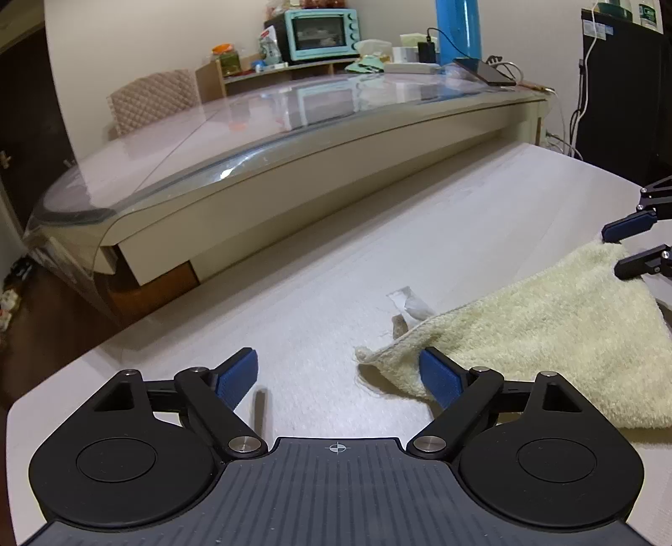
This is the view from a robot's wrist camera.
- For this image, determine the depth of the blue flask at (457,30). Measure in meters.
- The depth is 0.613 meters.
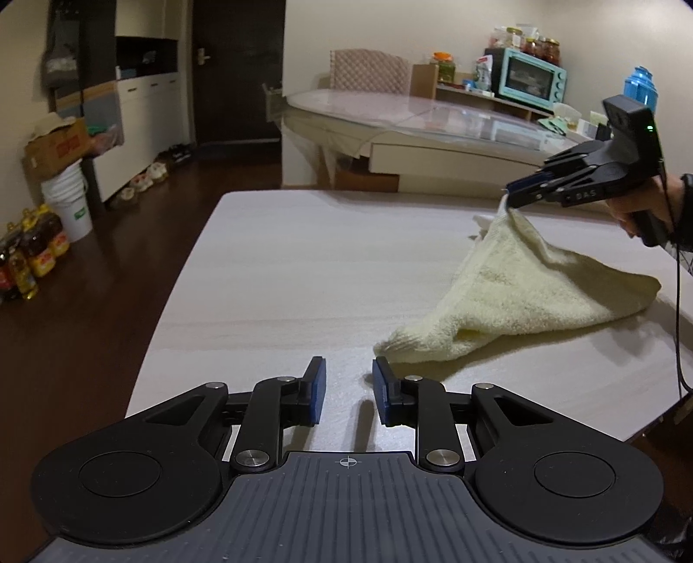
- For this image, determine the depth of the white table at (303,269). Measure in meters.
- The depth is 0.287 meters.
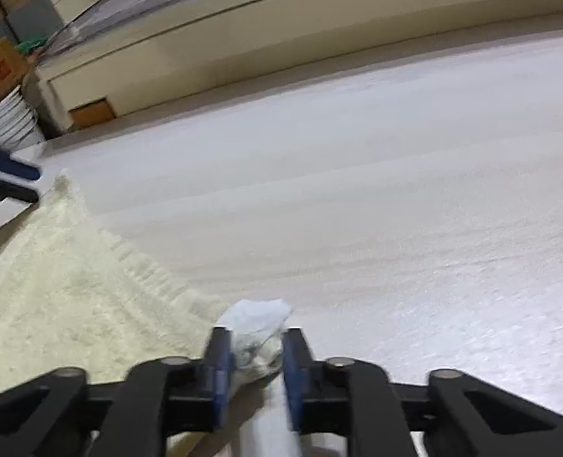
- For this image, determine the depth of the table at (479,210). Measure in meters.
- The depth is 0.208 meters.
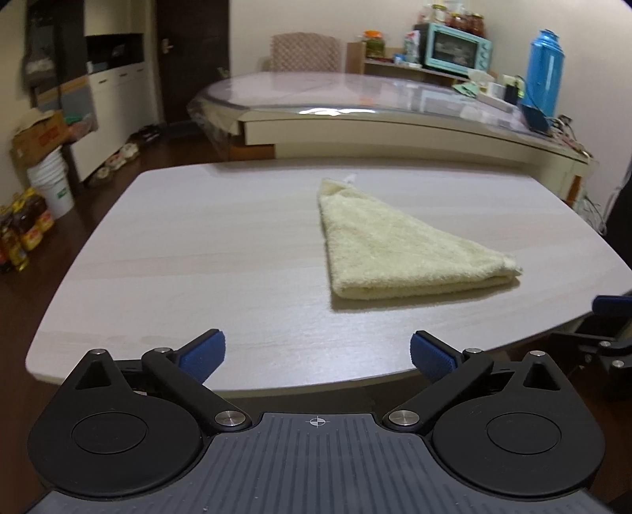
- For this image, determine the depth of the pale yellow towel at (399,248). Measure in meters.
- The depth is 0.263 meters.
